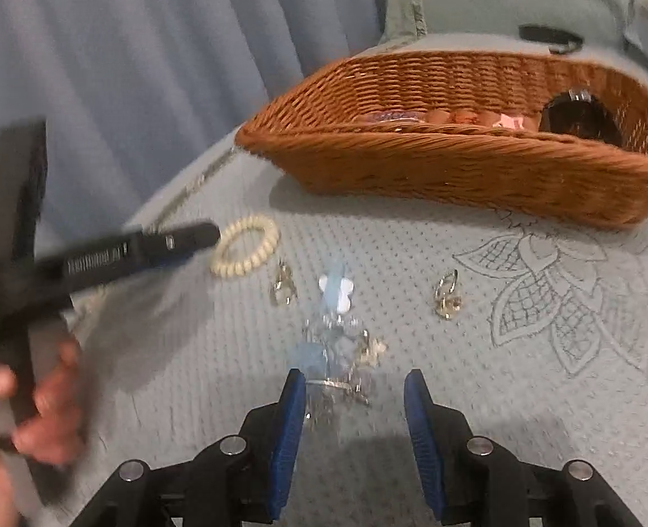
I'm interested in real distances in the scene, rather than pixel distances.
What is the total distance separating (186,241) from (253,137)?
0.246ft

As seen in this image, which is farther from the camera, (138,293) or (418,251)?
(138,293)

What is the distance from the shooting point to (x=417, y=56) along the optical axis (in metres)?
0.272

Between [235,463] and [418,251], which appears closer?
[235,463]

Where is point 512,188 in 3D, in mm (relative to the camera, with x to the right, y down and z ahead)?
(98, -42, 160)

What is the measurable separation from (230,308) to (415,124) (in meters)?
0.143

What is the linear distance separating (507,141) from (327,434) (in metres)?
0.146

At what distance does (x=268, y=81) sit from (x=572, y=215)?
0.700 m

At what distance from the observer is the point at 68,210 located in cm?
42.3

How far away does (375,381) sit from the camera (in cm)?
13.7

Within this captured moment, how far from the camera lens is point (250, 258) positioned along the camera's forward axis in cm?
22.2

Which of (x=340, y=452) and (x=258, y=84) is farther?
(x=258, y=84)

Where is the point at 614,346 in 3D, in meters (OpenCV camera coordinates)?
(0.125, 0.033, 0.106)

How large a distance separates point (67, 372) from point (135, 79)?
49.1 cm

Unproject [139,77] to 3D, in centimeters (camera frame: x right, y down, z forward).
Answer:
(-30.3, -30.5, 44.1)

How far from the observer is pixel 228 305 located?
0.200 meters

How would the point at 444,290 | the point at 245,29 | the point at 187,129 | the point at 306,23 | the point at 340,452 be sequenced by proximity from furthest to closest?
the point at 306,23, the point at 245,29, the point at 187,129, the point at 444,290, the point at 340,452

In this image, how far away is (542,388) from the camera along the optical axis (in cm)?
10.9

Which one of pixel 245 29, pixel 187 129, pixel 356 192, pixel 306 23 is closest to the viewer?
pixel 356 192

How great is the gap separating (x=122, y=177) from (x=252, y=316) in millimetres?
435

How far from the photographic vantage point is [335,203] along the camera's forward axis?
9.33 inches

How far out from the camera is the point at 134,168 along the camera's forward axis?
49.4cm

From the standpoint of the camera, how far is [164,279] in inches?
9.69
